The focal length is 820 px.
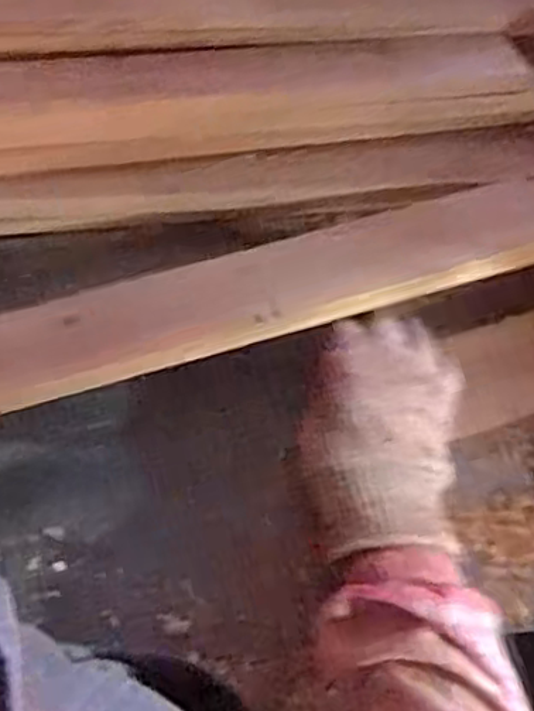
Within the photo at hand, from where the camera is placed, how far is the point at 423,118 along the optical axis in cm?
54.9

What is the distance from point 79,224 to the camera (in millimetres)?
550

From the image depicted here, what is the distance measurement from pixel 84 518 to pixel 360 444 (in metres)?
0.170

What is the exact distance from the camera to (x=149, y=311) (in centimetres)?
48.9

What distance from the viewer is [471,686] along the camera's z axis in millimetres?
394

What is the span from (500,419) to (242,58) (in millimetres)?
291

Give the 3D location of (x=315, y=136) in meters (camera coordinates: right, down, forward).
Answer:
(0.033, -0.152, 0.552)

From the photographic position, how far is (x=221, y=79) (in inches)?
20.71

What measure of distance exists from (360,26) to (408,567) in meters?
0.353

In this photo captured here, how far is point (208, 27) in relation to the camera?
1.770ft

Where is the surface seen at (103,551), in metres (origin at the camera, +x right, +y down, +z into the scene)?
(-0.096, 0.110, 0.494)

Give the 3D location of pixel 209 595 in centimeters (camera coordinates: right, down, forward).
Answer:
(-3.4, 13.3, 49.2)

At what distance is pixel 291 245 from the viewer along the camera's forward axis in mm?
506

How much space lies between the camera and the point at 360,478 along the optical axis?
45.8 centimetres

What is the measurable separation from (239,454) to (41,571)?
0.429ft

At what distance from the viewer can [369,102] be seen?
1.743 feet
